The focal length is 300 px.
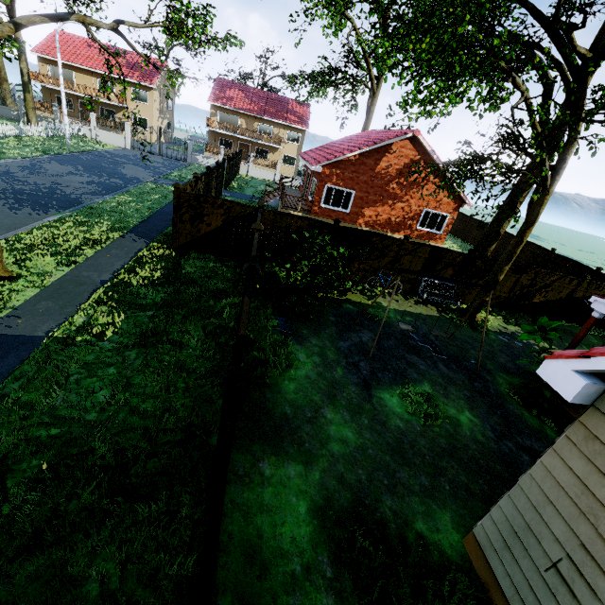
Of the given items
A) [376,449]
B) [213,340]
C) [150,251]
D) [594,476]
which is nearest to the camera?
[594,476]

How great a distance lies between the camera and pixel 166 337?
7.32 meters

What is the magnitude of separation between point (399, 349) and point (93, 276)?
9.62m

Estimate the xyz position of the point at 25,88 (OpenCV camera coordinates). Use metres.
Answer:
(-24.61, -18.99, 26.83)

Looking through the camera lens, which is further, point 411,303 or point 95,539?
point 411,303

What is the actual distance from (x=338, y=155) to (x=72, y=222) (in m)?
14.2

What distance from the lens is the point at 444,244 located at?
1017 inches

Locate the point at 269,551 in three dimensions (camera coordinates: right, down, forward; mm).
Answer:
(-432, 3297, 4004)

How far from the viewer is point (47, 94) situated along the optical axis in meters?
37.9

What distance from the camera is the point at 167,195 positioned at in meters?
19.3

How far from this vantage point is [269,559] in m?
3.94

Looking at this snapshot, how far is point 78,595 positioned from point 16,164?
2353cm

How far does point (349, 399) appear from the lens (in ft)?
22.6

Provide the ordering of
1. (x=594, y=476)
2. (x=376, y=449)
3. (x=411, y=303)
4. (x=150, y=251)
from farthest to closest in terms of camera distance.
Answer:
(x=411, y=303)
(x=150, y=251)
(x=376, y=449)
(x=594, y=476)

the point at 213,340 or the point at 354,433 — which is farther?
the point at 213,340

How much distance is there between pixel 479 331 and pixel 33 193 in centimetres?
2095

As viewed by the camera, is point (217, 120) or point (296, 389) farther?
point (217, 120)

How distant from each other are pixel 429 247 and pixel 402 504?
1029cm

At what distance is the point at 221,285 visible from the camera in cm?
1012

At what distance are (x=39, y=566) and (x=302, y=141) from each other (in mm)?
47276

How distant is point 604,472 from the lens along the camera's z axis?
318 centimetres

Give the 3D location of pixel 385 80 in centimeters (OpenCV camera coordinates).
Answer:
(320, -859, 1172)

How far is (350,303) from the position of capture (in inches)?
442
